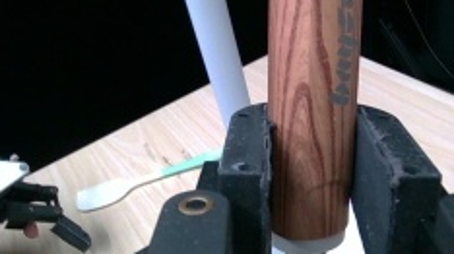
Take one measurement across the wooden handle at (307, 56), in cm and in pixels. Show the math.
Real span ≈ 1.9 cm
Opposite edges: (267, 55), (357, 58)
Apparent span = √((357 − 267)² + (58 − 55)²) = 90 px
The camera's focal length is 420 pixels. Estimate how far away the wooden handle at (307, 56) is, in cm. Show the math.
Distance from the camera = focal length × real span / apparent span = 420 × 1.9 / 90 = 8.9 cm
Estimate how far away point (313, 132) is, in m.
0.090
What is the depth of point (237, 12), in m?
1.318
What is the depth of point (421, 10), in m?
1.490
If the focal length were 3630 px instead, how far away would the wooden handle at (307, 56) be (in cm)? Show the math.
Distance from the camera = focal length × real span / apparent span = 3630 × 1.9 / 90 = 76.6 cm
